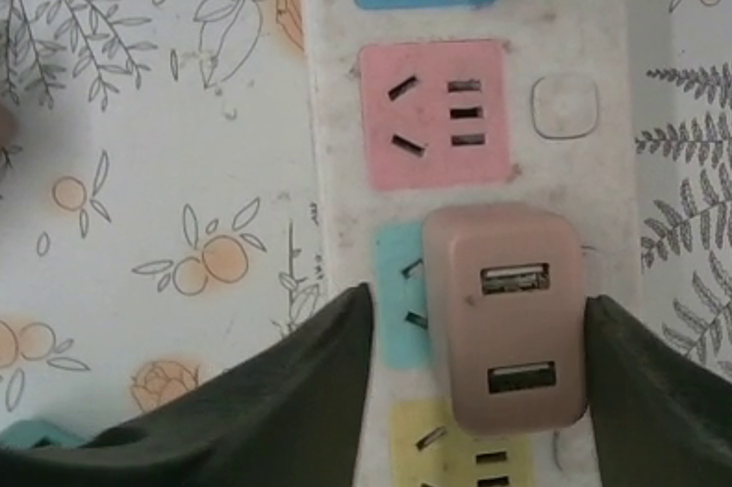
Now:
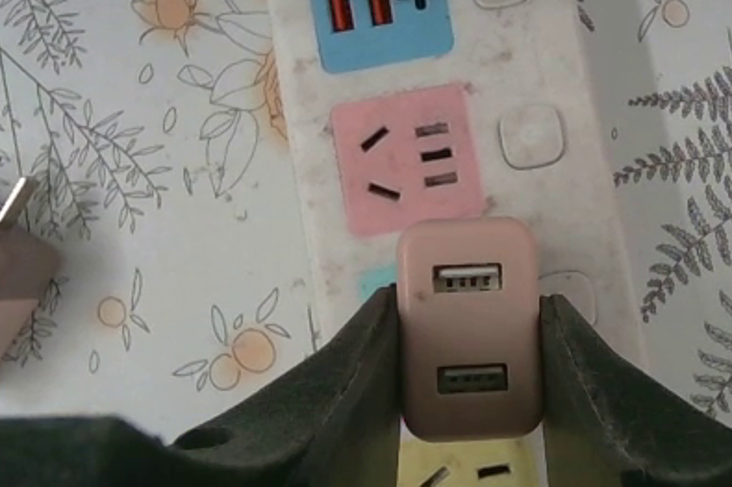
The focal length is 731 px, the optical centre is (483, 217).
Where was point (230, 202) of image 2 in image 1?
[220, 97]
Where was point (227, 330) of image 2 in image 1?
[198, 233]
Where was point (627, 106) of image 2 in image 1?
[645, 76]
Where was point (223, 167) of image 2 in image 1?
[217, 57]
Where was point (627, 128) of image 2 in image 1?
[640, 98]
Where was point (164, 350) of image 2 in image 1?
[125, 244]
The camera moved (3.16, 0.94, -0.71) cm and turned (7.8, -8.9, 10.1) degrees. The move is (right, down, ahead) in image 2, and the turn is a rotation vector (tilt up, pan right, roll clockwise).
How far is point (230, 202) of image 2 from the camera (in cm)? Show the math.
Same point in image 1: (220, 97)
Lens distortion: small
Corrected for the turn = (220, 97) rotated by (-7.8, 8.9, -10.1) degrees = (336, 236)
Parallax in x = 336 - 230 = 106 px
Pixels from centre = 336 - 483 = -147 px
Depth = (focal length · move right - pixels from centre · move ahead) / parallax = (731 · 3.16 - (-147) · (-0.71)) / 106 = (2309.96 - 104.37) / 106 = 2205.59 / 106 = 20.8 cm
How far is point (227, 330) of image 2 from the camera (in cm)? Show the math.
Same point in image 1: (198, 233)
Lens distortion: small
Corrected for the turn = (198, 233) rotated by (-7.8, 8.9, -10.1) degrees = (334, 369)
Parallax in x = 334 - 227 = 107 px
Pixels from centre = 334 - 483 = -149 px
Depth = (focal length · move right - pixels from centre · move ahead) / parallax = (731 · 3.16 - (-149) · (-0.71)) / 107 = (2309.96 - 105.79) / 107 = 2204.17 / 107 = 20.6 cm
